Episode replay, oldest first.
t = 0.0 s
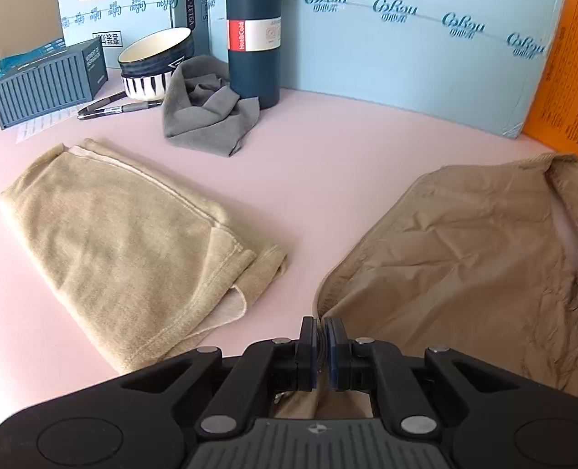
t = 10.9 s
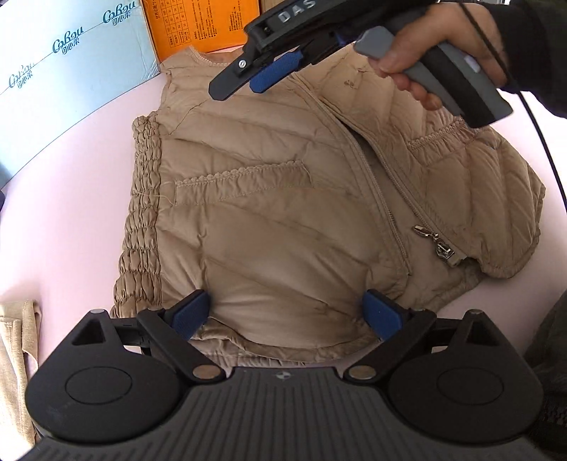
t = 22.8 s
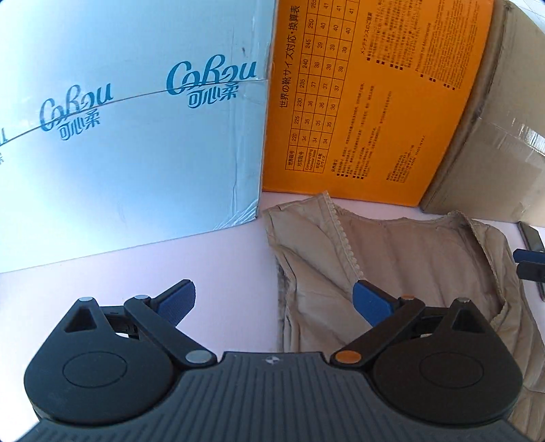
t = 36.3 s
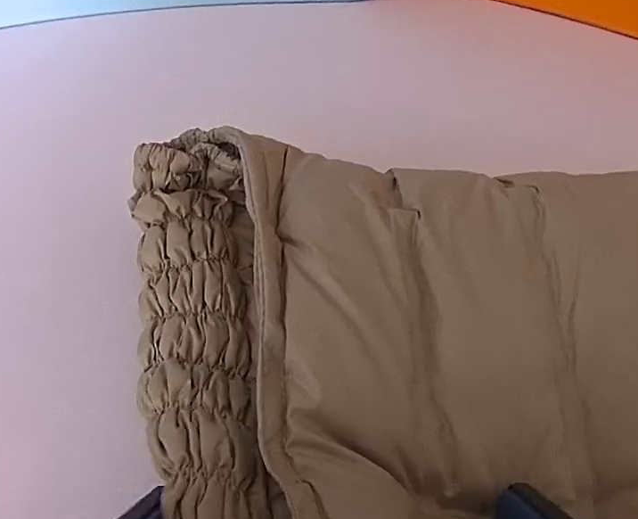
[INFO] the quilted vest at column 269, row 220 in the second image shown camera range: 6.5 inches
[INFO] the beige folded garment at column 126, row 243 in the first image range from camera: 9.3 inches
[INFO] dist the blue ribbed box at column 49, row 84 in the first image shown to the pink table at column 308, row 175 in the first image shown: 19.1 inches
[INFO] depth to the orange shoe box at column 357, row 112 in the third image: 8.1 inches
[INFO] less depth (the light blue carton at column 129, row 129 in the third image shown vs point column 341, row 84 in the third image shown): the light blue carton at column 129, row 129 in the third image shown
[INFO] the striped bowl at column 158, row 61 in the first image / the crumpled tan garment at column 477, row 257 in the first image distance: 16.8 inches
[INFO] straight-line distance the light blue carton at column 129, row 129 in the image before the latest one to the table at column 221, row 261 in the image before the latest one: 4.5 inches
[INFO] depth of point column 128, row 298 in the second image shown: 5.3 inches
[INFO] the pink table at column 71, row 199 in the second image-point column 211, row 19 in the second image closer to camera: the pink table at column 71, row 199 in the second image
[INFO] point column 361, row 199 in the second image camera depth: 6.9 inches
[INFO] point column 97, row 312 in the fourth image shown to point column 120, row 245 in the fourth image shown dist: 1.2 inches
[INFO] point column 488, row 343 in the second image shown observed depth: 2.6 inches
